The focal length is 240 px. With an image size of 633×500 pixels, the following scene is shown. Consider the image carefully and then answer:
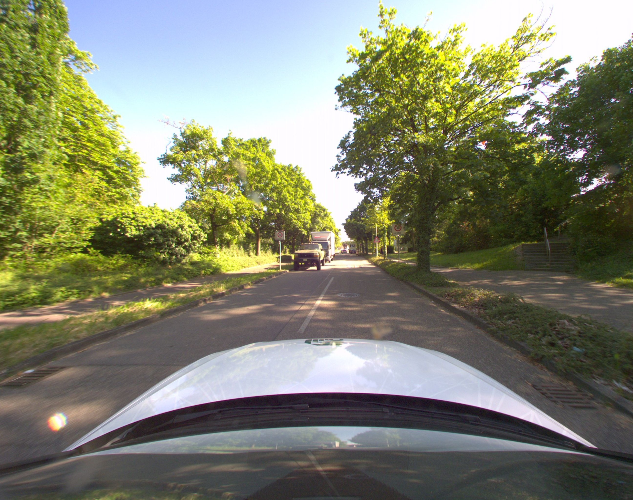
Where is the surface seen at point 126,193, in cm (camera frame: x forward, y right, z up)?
(1965, -1610, 448)

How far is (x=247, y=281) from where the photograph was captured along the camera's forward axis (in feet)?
36.1

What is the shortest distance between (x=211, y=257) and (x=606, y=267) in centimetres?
2029

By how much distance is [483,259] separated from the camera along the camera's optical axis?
1578 centimetres

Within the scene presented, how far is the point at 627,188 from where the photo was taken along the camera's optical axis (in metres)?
11.0

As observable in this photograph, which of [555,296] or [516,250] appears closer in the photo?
[555,296]

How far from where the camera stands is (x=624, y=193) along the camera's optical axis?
36.1 ft

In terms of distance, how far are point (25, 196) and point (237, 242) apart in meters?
14.4

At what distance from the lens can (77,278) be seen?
784 centimetres

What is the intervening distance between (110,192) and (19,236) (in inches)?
399

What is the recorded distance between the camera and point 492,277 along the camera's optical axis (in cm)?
1065

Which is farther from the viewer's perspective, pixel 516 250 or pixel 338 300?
pixel 516 250

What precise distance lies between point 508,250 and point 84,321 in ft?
67.2

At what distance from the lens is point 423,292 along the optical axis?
8446 millimetres

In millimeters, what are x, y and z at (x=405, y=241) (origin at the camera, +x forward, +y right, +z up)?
(57727, 20479, 1829)

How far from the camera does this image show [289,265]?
21.5 meters

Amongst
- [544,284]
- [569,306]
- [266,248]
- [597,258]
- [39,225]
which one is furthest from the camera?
[266,248]

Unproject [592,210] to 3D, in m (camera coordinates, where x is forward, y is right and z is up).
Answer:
(12.69, 14.54, 2.01)

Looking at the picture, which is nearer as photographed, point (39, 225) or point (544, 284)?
point (544, 284)

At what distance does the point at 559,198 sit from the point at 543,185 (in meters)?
1.22

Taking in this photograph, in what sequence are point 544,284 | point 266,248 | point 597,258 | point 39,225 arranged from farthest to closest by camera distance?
point 266,248, point 597,258, point 39,225, point 544,284

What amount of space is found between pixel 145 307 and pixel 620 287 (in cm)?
1426

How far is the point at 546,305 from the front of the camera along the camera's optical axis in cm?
585
